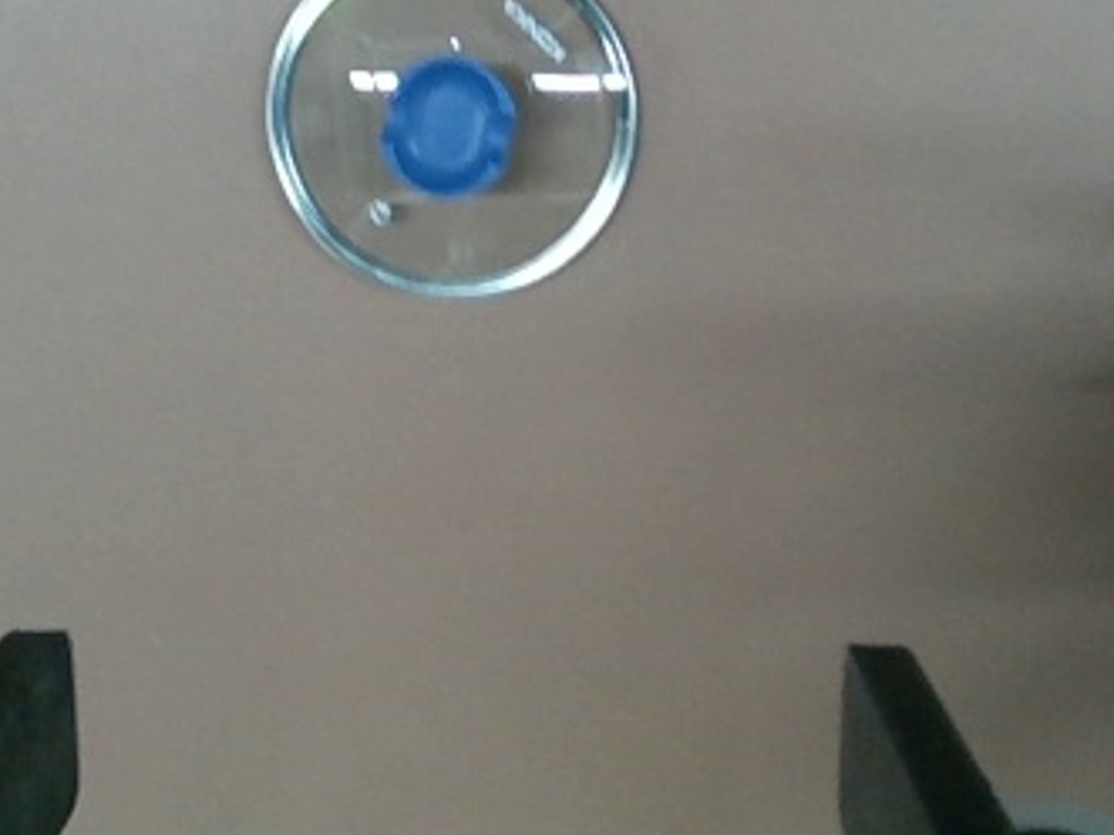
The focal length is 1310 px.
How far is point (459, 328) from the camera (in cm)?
63.7
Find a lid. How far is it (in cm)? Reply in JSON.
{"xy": [452, 85], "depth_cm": 54.5}
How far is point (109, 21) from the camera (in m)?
0.610
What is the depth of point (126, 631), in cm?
66.0
